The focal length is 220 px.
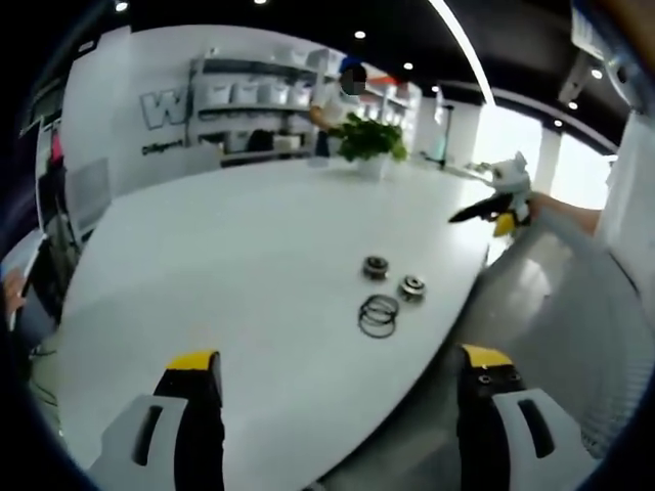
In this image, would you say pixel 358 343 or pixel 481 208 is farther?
pixel 481 208

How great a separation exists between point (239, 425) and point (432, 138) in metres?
5.494

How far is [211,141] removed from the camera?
2066mm

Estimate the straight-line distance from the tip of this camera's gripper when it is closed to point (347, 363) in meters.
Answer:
0.094

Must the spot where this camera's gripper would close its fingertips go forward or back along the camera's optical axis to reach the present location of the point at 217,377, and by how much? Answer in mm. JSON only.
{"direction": "back", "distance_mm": 33}

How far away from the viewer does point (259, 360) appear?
7.25 inches

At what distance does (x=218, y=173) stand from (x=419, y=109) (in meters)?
5.149

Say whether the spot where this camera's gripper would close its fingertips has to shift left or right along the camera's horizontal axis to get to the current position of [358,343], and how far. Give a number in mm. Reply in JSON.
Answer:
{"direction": "right", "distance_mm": 23}

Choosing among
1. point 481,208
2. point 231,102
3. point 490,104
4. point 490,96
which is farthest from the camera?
point 490,104

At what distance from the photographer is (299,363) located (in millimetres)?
188

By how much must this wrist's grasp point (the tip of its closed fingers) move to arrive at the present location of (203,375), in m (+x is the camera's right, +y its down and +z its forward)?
(-0.062, -0.003, -0.044)

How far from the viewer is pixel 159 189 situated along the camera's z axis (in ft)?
2.269

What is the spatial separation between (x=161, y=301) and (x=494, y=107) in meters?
5.834

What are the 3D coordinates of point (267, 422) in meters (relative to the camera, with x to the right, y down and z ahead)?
(-0.055, 0.142, 0.131)

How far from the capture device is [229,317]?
22.5 centimetres

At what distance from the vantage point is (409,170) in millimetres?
1395

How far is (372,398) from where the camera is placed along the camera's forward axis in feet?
0.527

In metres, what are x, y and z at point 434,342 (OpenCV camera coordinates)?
(0.117, 0.107, 0.219)

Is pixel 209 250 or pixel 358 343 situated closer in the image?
pixel 358 343

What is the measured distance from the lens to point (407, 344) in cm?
21.6

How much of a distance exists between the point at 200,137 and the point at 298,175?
80.20 inches

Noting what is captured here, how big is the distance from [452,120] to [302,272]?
5624mm

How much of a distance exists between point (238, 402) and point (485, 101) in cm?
587.3

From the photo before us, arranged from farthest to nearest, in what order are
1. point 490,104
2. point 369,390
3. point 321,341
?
point 490,104
point 321,341
point 369,390

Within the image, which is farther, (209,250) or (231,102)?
(231,102)

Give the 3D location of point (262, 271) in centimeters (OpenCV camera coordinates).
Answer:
(-10.5, 3.1, 30.7)

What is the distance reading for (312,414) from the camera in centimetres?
14.4
